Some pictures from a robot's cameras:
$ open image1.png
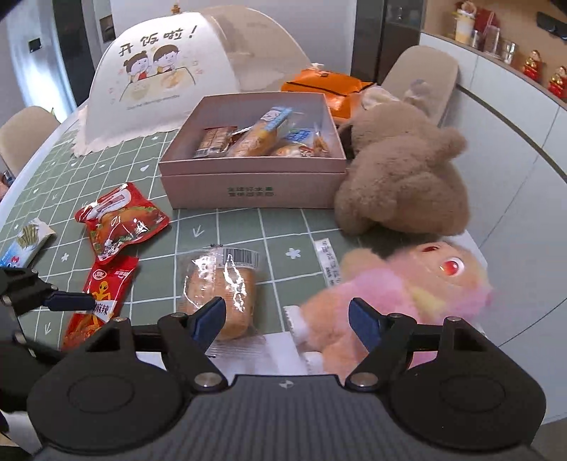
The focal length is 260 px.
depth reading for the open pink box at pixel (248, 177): 0.268 m
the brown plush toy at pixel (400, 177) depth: 0.185 m
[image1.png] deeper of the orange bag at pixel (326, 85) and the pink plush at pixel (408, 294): the orange bag
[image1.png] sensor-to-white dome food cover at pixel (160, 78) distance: 0.412 m
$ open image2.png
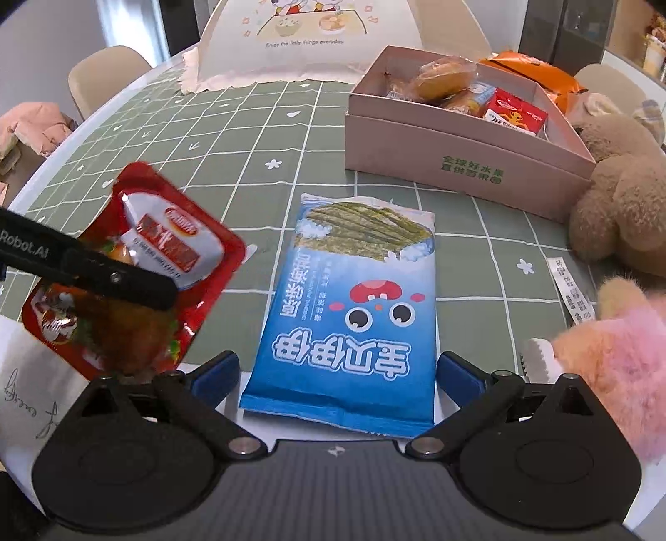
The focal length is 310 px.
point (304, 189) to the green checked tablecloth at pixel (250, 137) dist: 0.110 m
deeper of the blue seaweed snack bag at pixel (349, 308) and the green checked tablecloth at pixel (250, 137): the green checked tablecloth
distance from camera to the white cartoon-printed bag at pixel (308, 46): 0.365 m
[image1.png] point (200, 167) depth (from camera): 0.258 m
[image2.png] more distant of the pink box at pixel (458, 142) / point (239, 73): point (239, 73)
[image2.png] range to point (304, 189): 0.232 m
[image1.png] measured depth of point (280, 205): 0.298 m
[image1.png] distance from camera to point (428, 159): 0.178 m
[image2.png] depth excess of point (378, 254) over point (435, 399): 0.034 m
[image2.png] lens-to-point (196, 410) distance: 0.066 m
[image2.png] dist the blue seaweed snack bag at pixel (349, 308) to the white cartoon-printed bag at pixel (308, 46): 0.422 m
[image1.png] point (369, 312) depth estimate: 0.109 m
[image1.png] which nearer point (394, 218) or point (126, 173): point (394, 218)
